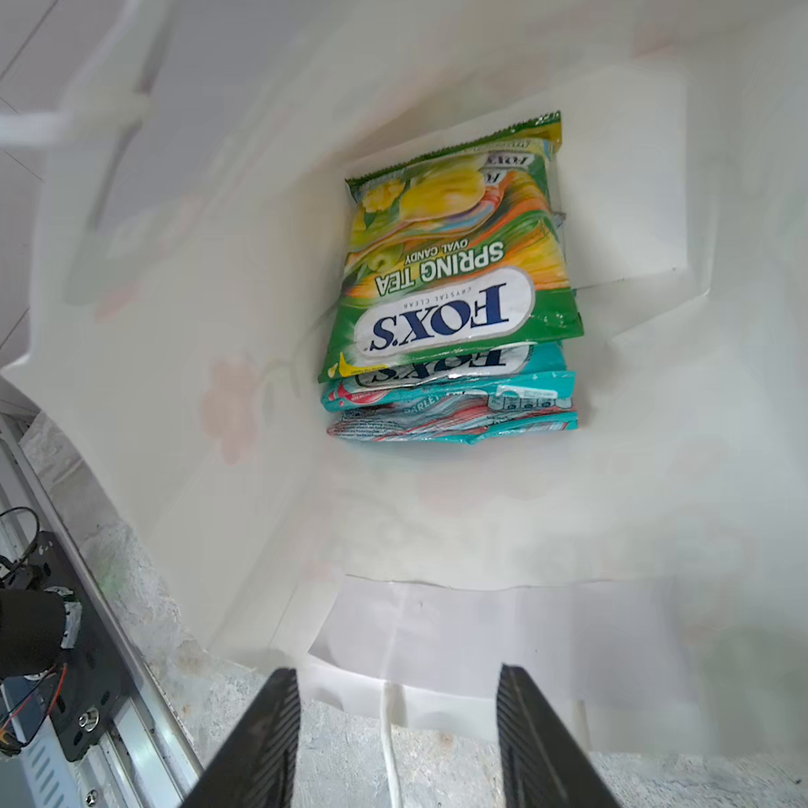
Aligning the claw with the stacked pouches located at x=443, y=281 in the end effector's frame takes 1.2 inches to the right and 1.8 inches up.
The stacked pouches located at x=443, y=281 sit 8.0 inches from the gripper's fingertips.
